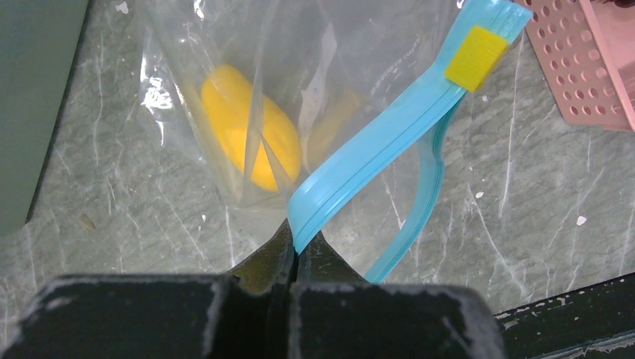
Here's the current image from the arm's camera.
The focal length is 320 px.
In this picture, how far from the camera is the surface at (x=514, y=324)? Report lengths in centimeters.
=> 34.7 centimeters.
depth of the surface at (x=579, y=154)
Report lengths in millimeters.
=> 313 millimeters.
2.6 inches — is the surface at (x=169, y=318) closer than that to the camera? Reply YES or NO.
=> YES.
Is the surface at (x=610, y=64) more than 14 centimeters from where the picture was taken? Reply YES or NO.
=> YES.
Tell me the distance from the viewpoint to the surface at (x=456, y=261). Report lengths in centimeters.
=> 33.9 centimeters.
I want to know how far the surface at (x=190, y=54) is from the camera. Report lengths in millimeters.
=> 317 millimeters.
